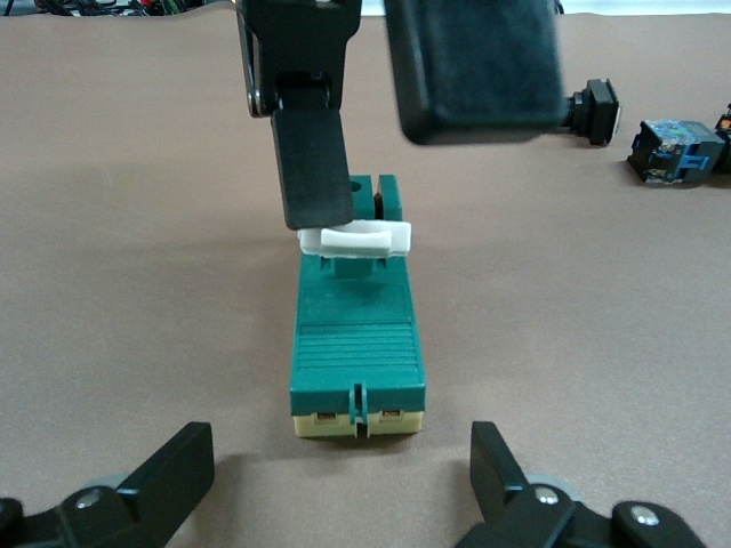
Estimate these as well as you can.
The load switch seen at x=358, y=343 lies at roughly fifteen centimetres from the camera.
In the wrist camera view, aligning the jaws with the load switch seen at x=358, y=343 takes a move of one centimetre to the right and four centimetres up.
